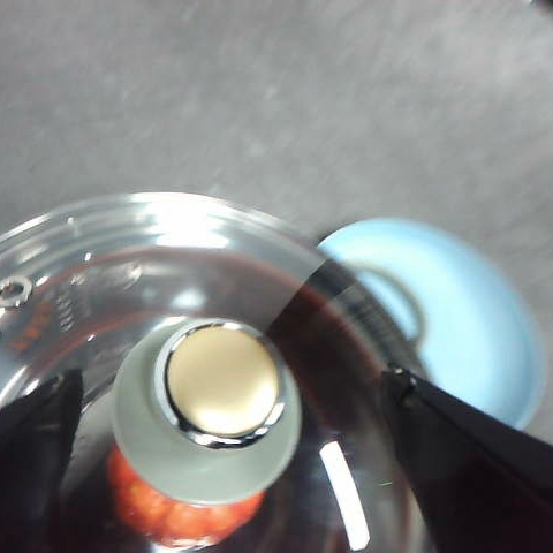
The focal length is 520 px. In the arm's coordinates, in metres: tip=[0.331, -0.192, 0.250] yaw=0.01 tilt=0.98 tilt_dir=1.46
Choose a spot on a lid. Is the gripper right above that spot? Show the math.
Lid: at (206, 461)
Where the gripper would land: (210, 440)
Offset right in the picture ≈ 0.002 m
Offset up in the picture ≈ -0.001 m
Picture right, in the arm's axes = (cos(yaw), sin(yaw)) = (cos(0.01), sin(0.01)) = (1.000, 0.010)
Picture up, in the arm's axes = (-sin(yaw), cos(yaw)) = (-0.010, 1.000)
Move = offset right × picture right + offset up × picture up = 0.002 × (1.000, 0.010) + (-0.001) × (-0.010, 1.000) = (0.002, -0.001) m
Target = tip + move = (0.331, -0.192) + (0.002, -0.001) = (0.333, -0.193) m
Length of the move = √(0.002² + (-0.001)²) = 0.002 m
Lined up (within 0.02 m)? 0.002 < 0.02, so yes
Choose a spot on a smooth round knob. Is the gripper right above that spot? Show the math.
Smooth round knob: at (221, 369)
Where the gripper would land: (210, 440)
Offset right in the picture ≈ 0.003 m
Offset up in the picture ≈ 0.024 m
Picture right, in the arm's axes = (cos(yaw), sin(yaw)) = (cos(0.01), sin(0.01)) = (1.000, 0.010)
Picture up, in the arm's axes = (-sin(yaw), cos(yaw)) = (-0.010, 1.000)
Move = offset right × picture right + offset up × picture up = 0.003 × (1.000, 0.010) + 0.024 × (-0.010, 1.000) = (0.003, 0.024) m
Target = tip + move = (0.331, -0.192) + (0.003, 0.024) = (0.334, -0.168) m
Length of the move = √(0.003² + 0.024²) = 0.024 m
Lined up (within 0.02 m)? 0.024 ≥ 0.02, so no
